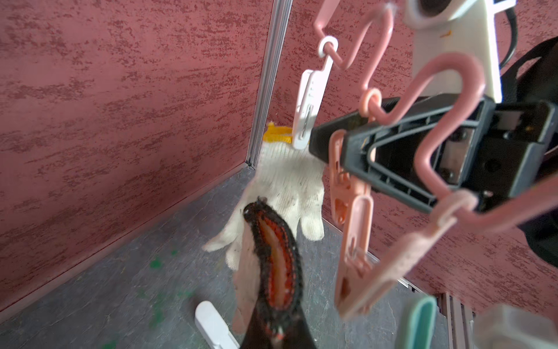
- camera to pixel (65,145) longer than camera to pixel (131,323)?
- no
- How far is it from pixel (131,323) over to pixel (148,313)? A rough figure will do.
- approximately 27 mm
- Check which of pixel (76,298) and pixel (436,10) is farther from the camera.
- pixel (76,298)
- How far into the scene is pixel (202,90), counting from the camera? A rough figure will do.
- approximately 433 mm
